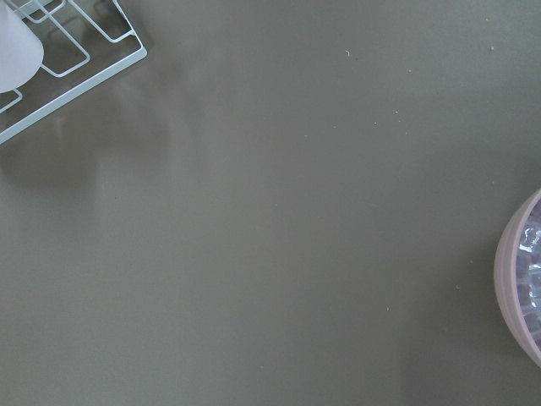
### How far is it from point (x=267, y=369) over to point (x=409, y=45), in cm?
Approx. 36.8 centimetres.

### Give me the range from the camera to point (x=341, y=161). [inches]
Approx. 16.1 inches.

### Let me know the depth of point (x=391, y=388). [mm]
Approx. 368 millimetres.

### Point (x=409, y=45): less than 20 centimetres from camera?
No.

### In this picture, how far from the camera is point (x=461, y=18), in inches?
Approx. 16.9 inches.

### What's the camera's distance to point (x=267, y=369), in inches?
Approx. 14.9 inches.

